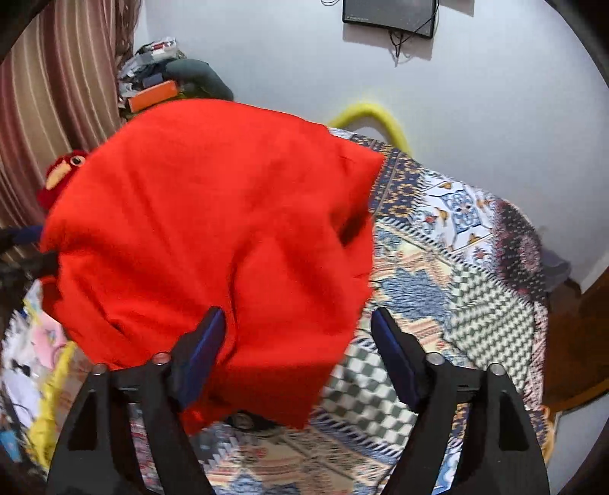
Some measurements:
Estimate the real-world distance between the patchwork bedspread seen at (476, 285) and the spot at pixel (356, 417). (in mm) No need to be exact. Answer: about 299 mm
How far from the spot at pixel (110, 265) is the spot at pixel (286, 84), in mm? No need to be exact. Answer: about 1253 mm
